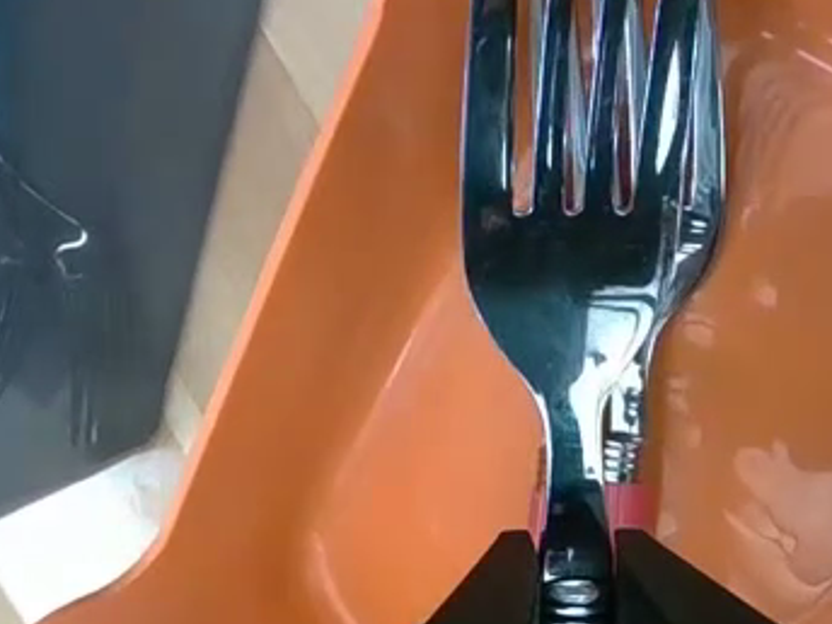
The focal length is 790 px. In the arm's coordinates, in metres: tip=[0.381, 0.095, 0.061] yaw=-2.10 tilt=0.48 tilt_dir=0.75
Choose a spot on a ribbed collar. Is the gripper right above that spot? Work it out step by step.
Ribbed collar: pixel (567, 605)
Spot straight below the gripper: (674, 461)
Offset right in the image ≈ 0.004 m
Offset up in the image ≈ -0.001 m
Image right, in the arm's axes = (cos(yaw), sin(yaw)) = (cos(-2.10), sin(-2.10)) = (-0.505, -0.863)
Image up, in the arm's axes = (-sin(yaw), cos(yaw)) = (0.863, -0.505)
Move = offset right · image right + offset up · image up = 0.004 · (-0.505, -0.863) + (-0.001) · (0.863, -0.505) = (-0.003, -0.003) m
Goal = tip + move = (0.381, 0.095) + (-0.003, -0.003) = (0.378, 0.092) m
Distance to move = √((-0.003)² + (-0.003)²) = 0.004 m
Lined up (within 0.02 m)? 0.004 < 0.02, so yes
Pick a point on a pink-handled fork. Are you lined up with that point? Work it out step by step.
Pink-handled fork: pixel (588, 250)
Spot straight below the gripper: (674, 461)
Offset right in the image ≈ 0.002 m
Offset up in the image ≈ 0.042 m
Image right, in the arm's axes = (cos(yaw), sin(yaw)) = (cos(-2.10), sin(-2.10)) = (-0.505, -0.863)
Image up, in the arm's axes = (-sin(yaw), cos(yaw)) = (0.863, -0.505)
Move = offset right · image right + offset up · image up = 0.002 · (-0.505, -0.863) + 0.042 · (0.863, -0.505) = (0.035, -0.023) m
Goal = tip + move = (0.381, 0.095) + (0.035, -0.023) = (0.416, 0.072) m
Distance to move = √(0.035² + (-0.023)²) = 0.042 m
Lined up (within 0.02 m)? 0.042 ≥ 0.02, so no
